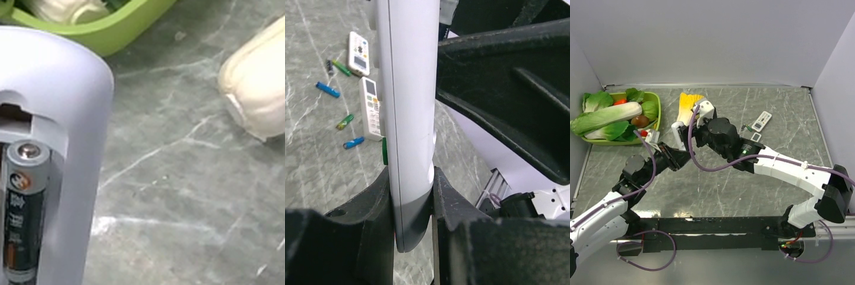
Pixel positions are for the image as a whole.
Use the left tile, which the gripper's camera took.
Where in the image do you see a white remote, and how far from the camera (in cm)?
(25, 83), 12.9 cm

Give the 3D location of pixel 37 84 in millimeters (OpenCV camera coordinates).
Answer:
(-24, -13, 130)

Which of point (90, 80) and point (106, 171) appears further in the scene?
point (106, 171)

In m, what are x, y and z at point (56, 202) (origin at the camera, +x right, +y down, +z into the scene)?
(-0.022, 0.015, 0.146)

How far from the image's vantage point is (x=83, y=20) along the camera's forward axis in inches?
17.08

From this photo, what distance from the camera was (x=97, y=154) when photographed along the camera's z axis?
0.147 meters

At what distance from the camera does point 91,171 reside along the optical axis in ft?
0.485

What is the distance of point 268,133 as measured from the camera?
417mm

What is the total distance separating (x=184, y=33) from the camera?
1.646 ft

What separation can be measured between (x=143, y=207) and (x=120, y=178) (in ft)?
0.099

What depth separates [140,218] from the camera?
43.3 centimetres

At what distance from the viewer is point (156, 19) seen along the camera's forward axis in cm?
47.6

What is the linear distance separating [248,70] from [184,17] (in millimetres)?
129

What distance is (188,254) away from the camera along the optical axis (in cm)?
41.8

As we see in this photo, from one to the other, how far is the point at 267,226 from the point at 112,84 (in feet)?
1.006

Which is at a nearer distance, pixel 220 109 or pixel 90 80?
pixel 90 80

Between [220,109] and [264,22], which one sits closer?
[220,109]

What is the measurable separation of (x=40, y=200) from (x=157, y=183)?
0.304m
